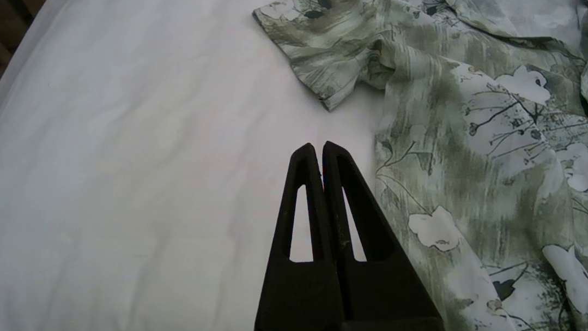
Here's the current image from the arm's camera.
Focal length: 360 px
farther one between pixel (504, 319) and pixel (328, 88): pixel (328, 88)
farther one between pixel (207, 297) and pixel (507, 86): pixel (507, 86)
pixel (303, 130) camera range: 34.0cm
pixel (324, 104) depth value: 35.7cm
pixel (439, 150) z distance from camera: 32.4cm
